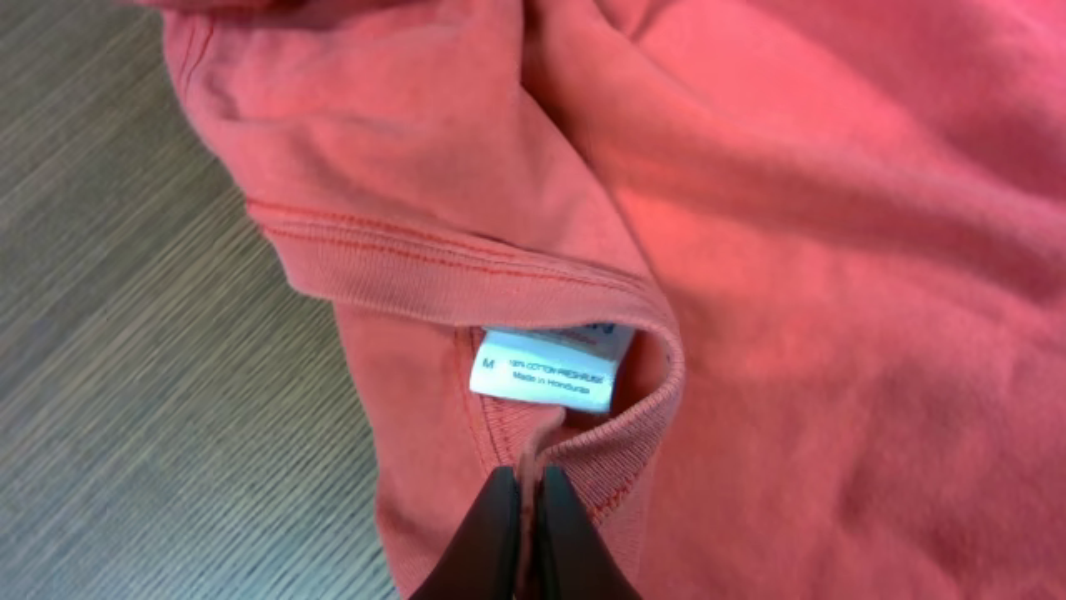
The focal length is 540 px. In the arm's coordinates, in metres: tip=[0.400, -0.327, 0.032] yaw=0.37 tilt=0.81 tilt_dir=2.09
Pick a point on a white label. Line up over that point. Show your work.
White label: pixel (538, 365)
Where the gripper would land: (552, 493)
Error right in the image ≈ -0.002 m
Error up in the image ≈ 0.029 m
Image right, in the arm's axes = (cos(yaw), sin(yaw)) = (cos(0.37), sin(0.37)) = (0.932, 0.362)
Image up, in the arm's axes = (-sin(yaw), cos(yaw)) = (-0.362, 0.932)
Move = error right * image right + error up * image up = -0.002 * (0.932, 0.362) + 0.029 * (-0.362, 0.932) = (-0.012, 0.026) m
Goal = tip + move = (0.400, -0.327) + (-0.012, 0.026) = (0.388, -0.301) m
Length of the move = sqrt((-0.012)^2 + 0.026^2) = 0.029 m
Lined up before moving (within 0.02 m)? 0.029 >= 0.02, so no
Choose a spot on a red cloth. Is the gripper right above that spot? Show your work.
Red cloth: pixel (753, 177)
Where the gripper would land: (552, 493)
Error right in the image ≈ 0.053 m
Error up in the image ≈ 0.077 m
Image right, in the arm's axes = (cos(yaw), sin(yaw)) = (cos(0.37), sin(0.37)) = (0.932, 0.362)
Image up, in the arm's axes = (-sin(yaw), cos(yaw)) = (-0.362, 0.932)
Move = error right * image right + error up * image up = 0.053 * (0.932, 0.362) + 0.077 * (-0.362, 0.932) = (0.022, 0.091) m
Goal = tip + move = (0.400, -0.327) + (0.022, 0.091) = (0.422, -0.236) m
Length of the move = sqrt(0.022^2 + 0.091^2) = 0.094 m
Lined up (within 0.02 m)? 0.094 >= 0.02, so no
